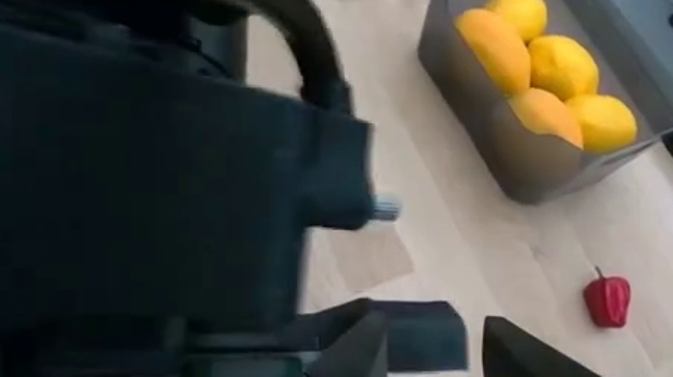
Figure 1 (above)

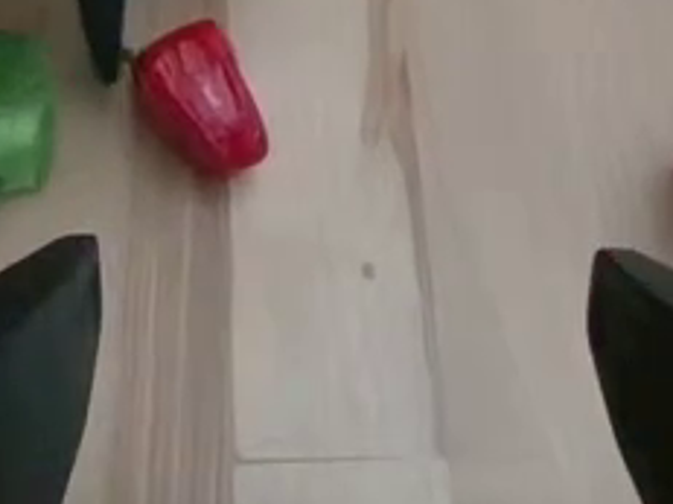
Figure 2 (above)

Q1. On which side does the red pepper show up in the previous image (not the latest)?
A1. Right.

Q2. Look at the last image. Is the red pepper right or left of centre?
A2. Left.

